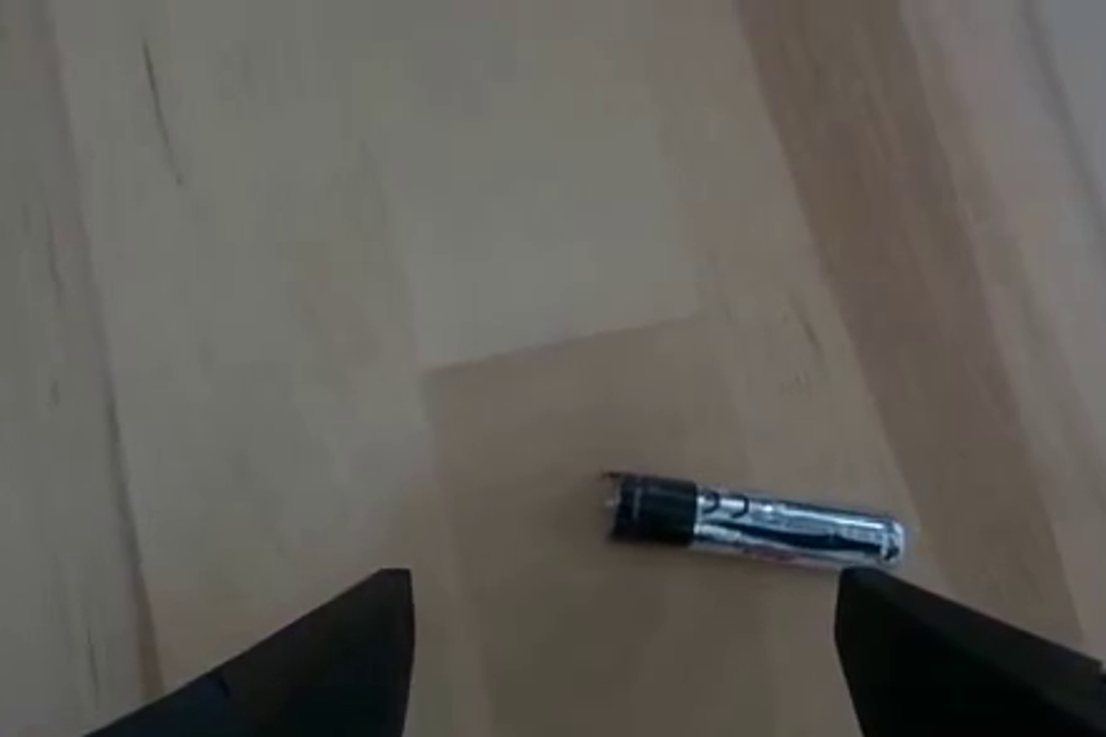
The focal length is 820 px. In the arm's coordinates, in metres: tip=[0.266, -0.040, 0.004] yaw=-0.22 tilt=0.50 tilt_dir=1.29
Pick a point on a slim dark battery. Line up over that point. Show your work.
Slim dark battery: pixel (757, 526)
Spot straight below the gripper: (607, 593)
Gap right in the image ~ 0.022 m
Gap up in the image ~ 0.010 m
Image right, in the arm's axes = (cos(yaw), sin(yaw)) = (cos(-0.22), sin(-0.22)) = (0.976, -0.218)
Image up, in the arm's axes = (-sin(yaw), cos(yaw)) = (0.218, 0.976)
Move = gap right * image right + gap up * image up = 0.022 * (0.976, -0.218) + 0.010 * (0.218, 0.976) = (0.024, 0.005) m
New position = tip + move = (0.266, -0.040) + (0.024, 0.005) = (0.290, -0.035) m
Distance to move = sqrt(0.024**2 + 0.005**2) = 0.025 m
Lined up before the move (within 0.02 m)? 0.025 >= 0.02, so no
